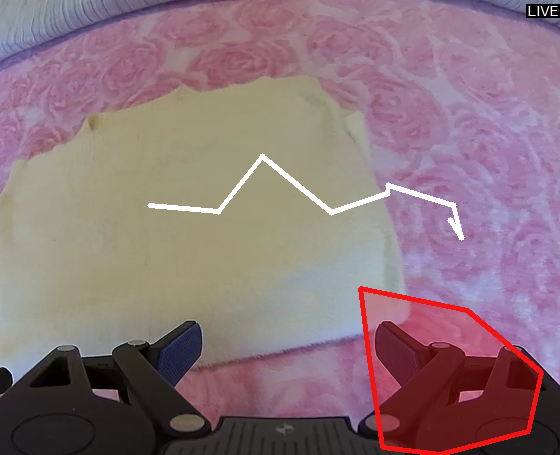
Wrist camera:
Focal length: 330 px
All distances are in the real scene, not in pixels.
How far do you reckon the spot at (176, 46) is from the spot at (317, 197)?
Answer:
It's about 33.5 cm.
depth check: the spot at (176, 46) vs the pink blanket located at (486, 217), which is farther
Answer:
Probably the spot at (176, 46).
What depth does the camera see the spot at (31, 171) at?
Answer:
It's 34.5 cm away.
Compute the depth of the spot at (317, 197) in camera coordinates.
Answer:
The depth is 29.0 cm.
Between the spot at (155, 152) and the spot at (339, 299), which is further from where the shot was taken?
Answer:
That would be the spot at (155, 152).
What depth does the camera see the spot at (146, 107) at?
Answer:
Roughly 36.9 cm.
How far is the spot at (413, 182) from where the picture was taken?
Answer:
It's about 32.3 cm away.
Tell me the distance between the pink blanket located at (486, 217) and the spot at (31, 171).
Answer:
55.9 cm
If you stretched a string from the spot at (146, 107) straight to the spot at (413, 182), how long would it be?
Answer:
The distance is about 32.4 cm.
